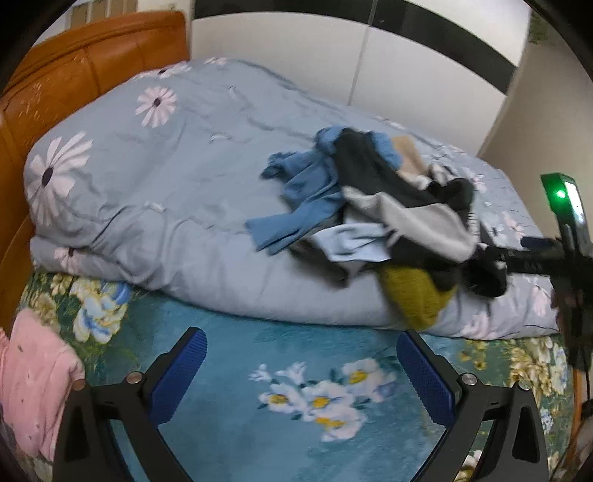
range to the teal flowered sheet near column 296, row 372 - 31.6 centimeters
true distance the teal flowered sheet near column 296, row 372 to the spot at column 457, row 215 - 38.0 centimeters
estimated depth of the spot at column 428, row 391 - 6.7 centimeters
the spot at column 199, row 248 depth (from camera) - 34.8 centimeters
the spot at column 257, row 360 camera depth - 31.9 centimeters
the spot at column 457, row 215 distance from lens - 32.8 centimeters
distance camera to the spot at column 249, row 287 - 33.9 centimeters
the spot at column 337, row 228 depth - 32.0 centimeters
